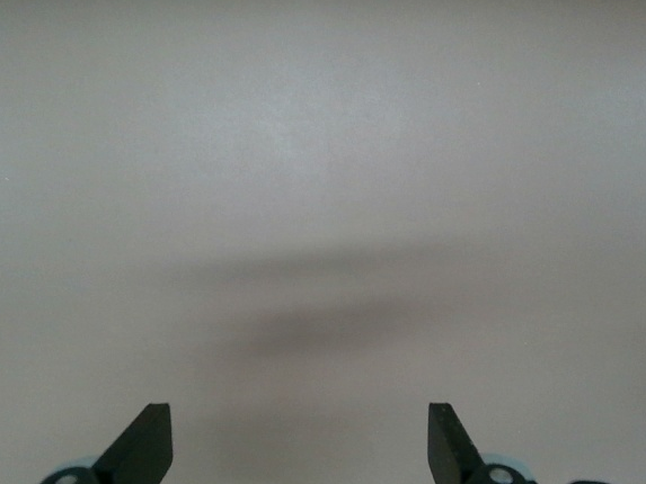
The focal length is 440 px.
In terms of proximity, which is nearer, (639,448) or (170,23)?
(170,23)

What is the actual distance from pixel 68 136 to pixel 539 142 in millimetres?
562

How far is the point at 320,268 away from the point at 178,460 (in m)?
0.314

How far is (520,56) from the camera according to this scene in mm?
514

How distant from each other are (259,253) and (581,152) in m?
0.413

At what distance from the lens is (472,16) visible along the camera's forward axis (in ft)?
1.664

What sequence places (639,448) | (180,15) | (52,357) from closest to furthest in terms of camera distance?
(180,15), (52,357), (639,448)

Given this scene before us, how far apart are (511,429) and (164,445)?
21.84 inches

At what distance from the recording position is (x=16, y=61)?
500mm

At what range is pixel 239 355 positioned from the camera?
0.550 meters

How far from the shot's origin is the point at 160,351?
54.7cm

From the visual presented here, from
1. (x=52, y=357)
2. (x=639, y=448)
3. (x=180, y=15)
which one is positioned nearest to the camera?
(x=180, y=15)

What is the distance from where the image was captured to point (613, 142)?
53.0cm

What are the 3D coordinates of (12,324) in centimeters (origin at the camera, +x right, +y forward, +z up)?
(-38.2, 53.7, -10.2)

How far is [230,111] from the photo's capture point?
0.513m

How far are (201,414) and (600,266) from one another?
545 mm

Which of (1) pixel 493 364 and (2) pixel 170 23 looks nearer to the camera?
(2) pixel 170 23

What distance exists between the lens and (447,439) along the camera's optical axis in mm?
123

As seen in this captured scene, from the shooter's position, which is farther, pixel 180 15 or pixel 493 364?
pixel 493 364

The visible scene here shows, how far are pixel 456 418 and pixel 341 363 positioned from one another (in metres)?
0.432

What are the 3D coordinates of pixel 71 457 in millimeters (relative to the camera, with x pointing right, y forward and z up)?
(-325, 561, -279)

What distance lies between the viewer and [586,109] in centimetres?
52.4

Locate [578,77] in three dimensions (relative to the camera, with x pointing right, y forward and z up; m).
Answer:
(0.307, 0.519, 0.198)
